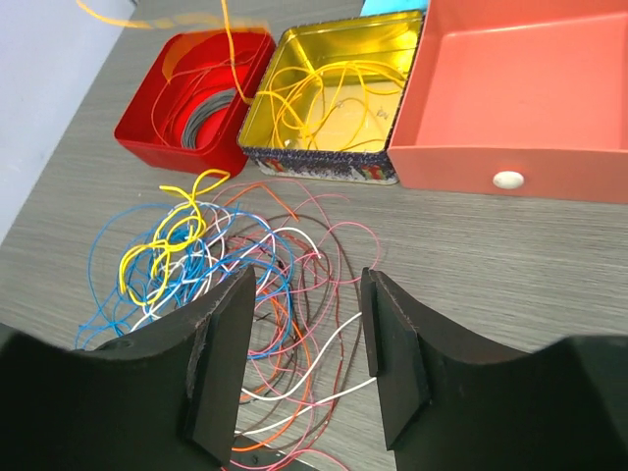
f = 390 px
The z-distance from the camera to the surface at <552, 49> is 36.0 cm.
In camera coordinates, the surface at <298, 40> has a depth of 45.5 cm.
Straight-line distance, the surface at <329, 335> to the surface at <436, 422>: 27.7 cm.
